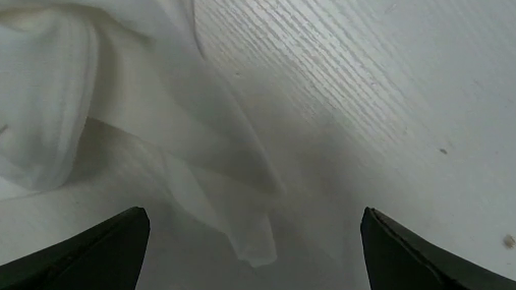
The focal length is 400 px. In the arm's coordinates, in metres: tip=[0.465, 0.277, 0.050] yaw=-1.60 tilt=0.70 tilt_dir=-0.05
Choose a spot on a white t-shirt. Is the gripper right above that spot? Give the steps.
White t-shirt: pixel (250, 243)
Spot straight below the gripper: (256, 199)
Offset right in the image ≈ -0.002 m
Offset up in the image ≈ -0.022 m
Image right, in the arm's axes = (cos(yaw), sin(yaw)) = (cos(-1.60), sin(-1.60)) = (-0.029, -1.000)
Image up, in the arm's axes = (-sin(yaw), cos(yaw)) = (1.000, -0.029)
Move = offset right * image right + offset up * image up = -0.002 * (-0.029, -1.000) + (-0.022) * (1.000, -0.029) = (-0.022, 0.003) m
New position = tip + move = (0.465, 0.277) + (-0.022, 0.003) = (0.443, 0.280) m
Distance to move = sqrt((-0.022)^2 + 0.003^2) = 0.022 m
Lined up (within 0.02 m)? 0.022 >= 0.02, so no
